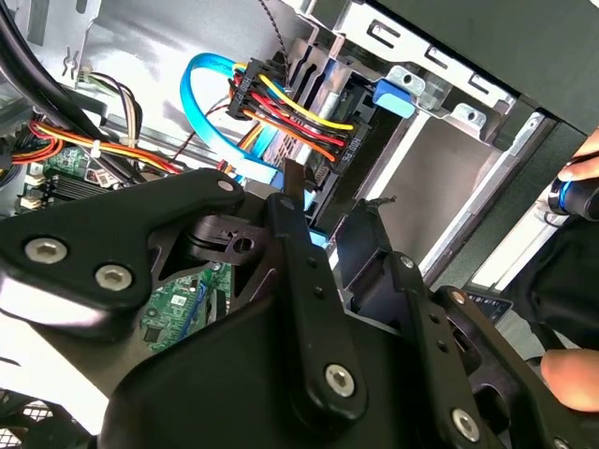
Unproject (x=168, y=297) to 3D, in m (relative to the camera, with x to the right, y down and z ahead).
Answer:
(-0.128, 0.075, 0.365)

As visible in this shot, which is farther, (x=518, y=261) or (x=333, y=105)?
(x=518, y=261)

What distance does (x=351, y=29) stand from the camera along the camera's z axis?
0.13 metres

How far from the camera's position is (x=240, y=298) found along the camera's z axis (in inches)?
4.45

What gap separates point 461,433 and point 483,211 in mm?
130

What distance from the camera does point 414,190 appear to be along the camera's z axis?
0.25 m

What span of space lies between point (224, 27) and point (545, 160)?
22.3 cm

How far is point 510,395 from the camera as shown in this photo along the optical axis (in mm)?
93

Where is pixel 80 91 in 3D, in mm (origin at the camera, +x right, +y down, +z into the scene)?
(-161, -97, 270)

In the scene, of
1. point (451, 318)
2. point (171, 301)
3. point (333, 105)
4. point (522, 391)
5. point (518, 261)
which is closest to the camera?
point (522, 391)

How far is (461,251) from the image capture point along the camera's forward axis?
0.18 m

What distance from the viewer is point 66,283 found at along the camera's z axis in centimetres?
6.1

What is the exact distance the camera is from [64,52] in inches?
8.17

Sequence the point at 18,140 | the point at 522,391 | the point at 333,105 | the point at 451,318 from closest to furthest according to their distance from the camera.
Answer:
1. the point at 522,391
2. the point at 451,318
3. the point at 333,105
4. the point at 18,140

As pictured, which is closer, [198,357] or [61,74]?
[198,357]

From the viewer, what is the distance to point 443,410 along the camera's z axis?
6.8 cm

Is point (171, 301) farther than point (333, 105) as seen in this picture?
Yes

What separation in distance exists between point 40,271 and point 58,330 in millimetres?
11

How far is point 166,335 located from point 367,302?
32.8 cm

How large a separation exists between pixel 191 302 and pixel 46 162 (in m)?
0.18

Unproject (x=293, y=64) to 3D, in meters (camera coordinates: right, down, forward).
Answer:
(-0.003, -0.107, 0.248)

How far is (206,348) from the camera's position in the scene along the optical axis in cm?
6.7

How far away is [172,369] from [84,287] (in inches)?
0.79
